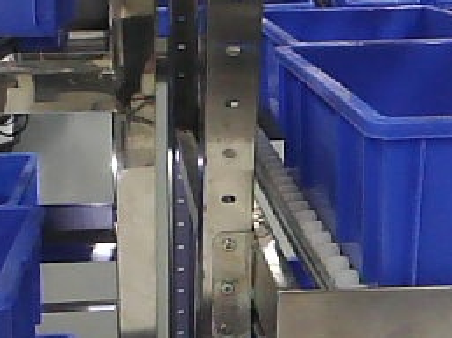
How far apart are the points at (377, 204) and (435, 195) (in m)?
0.048
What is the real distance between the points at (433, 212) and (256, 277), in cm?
20.4
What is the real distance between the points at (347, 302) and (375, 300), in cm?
2.4
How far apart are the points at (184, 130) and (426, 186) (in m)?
0.821
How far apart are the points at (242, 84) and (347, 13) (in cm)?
86.8
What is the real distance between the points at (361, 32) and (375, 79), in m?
0.517
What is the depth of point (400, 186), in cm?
71.8
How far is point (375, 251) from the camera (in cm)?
75.0
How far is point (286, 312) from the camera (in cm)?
73.4
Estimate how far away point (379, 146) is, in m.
0.709
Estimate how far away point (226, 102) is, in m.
0.787
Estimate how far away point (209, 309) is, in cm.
87.5
